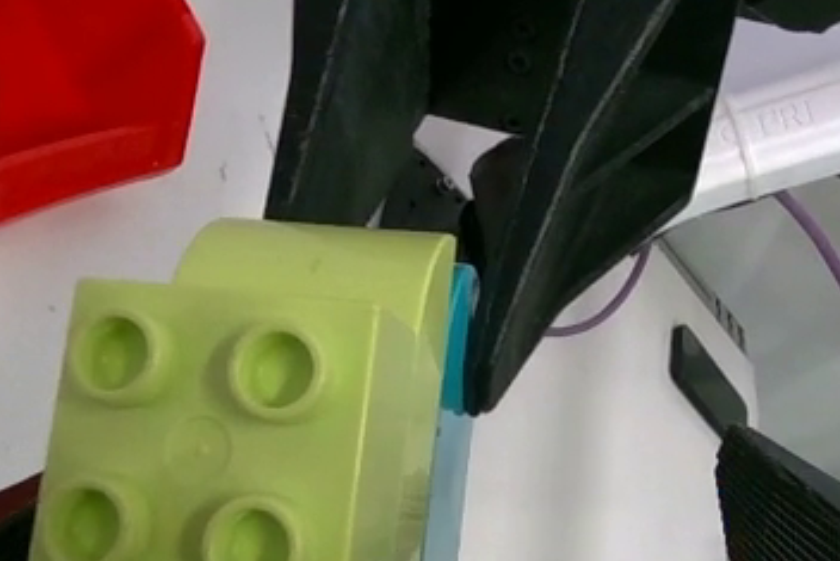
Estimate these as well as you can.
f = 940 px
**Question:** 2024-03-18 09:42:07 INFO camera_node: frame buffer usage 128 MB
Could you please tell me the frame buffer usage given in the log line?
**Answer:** The frame buffer usage is 128 MB.

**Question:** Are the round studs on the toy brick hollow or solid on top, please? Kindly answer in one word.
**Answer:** Hollow

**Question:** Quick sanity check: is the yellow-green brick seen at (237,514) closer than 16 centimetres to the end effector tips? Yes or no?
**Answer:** Yes

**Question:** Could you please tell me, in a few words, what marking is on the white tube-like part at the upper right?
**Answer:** Raised lettering

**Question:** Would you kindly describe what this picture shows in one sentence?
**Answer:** A close-up view shows a yellow-green toy brick beside black gripper-like parts, with a red plastic object and a white surface around them.

